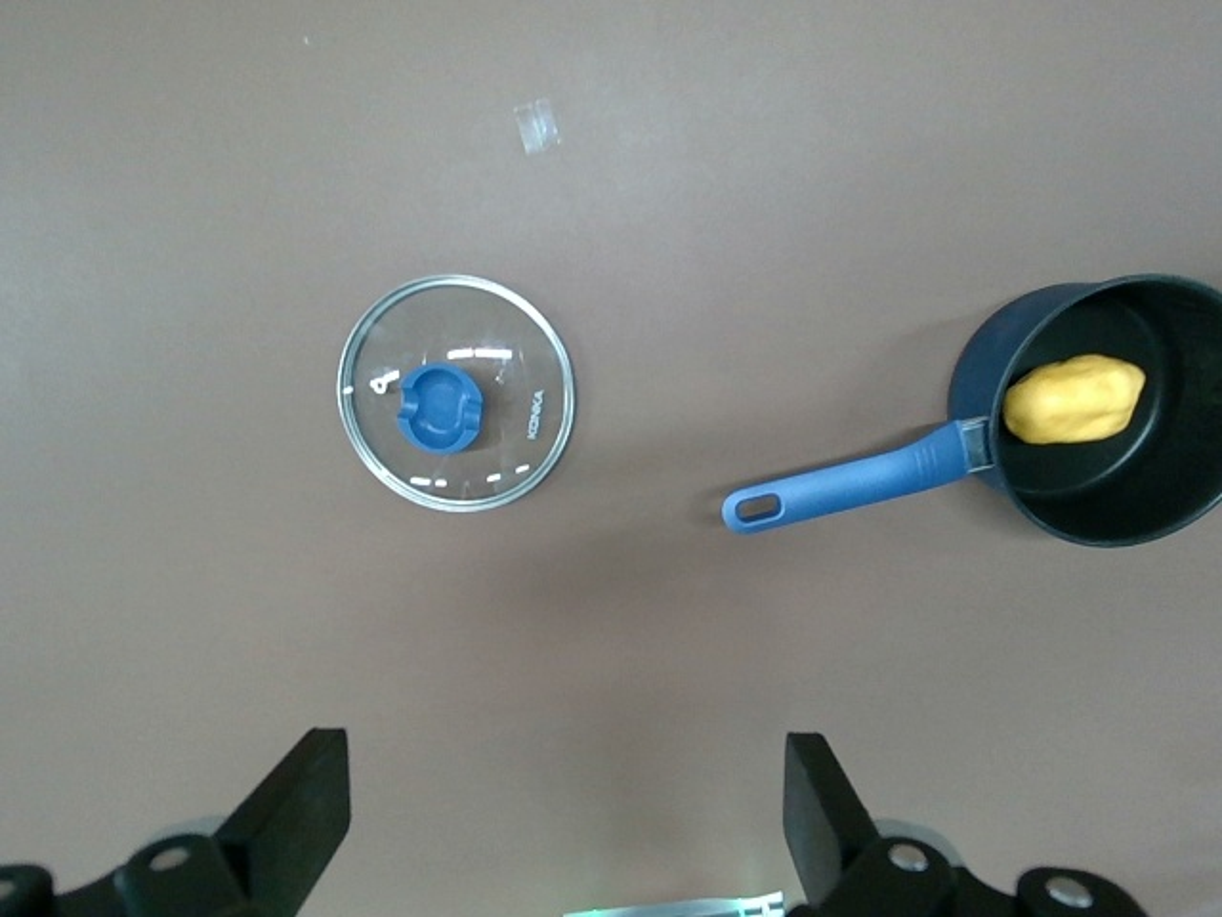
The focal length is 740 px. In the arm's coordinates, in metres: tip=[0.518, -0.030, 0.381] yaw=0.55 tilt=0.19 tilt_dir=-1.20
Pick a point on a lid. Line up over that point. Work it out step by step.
Lid: at (512, 392)
Spot straight below the gripper: (619, 405)
Offset right in the picture ≈ -0.078 m
Offset up in the picture ≈ 0.011 m
Picture right, in the arm's axes = (cos(yaw), sin(yaw)) = (cos(0.55), sin(0.55)) = (0.853, 0.523)
Picture up, in the arm's axes = (-sin(yaw), cos(yaw)) = (-0.523, 0.853)
Move = offset right × picture right + offset up × picture up = -0.078 × (0.853, 0.523) + 0.011 × (-0.523, 0.853) = (-0.072, -0.031) m
Target = tip + move = (0.518, -0.030) + (-0.072, -0.031) = (0.446, -0.061) m
Length of the move = √((-0.072)² + (-0.031)²) = 0.078 m
Lined up already (within 0.02 m)? 0.078 ≥ 0.02, so no
